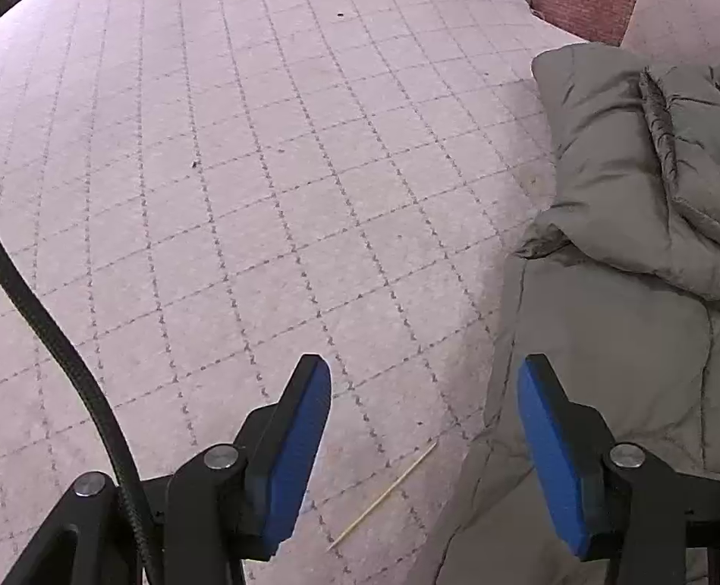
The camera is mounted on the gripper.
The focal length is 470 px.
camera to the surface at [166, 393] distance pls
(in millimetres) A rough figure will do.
189
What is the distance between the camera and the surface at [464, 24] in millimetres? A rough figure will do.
345
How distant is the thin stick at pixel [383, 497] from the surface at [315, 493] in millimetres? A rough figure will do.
27
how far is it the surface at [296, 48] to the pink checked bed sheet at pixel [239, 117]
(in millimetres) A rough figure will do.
83
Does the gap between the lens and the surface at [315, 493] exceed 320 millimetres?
no
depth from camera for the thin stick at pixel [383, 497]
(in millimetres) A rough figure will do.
176
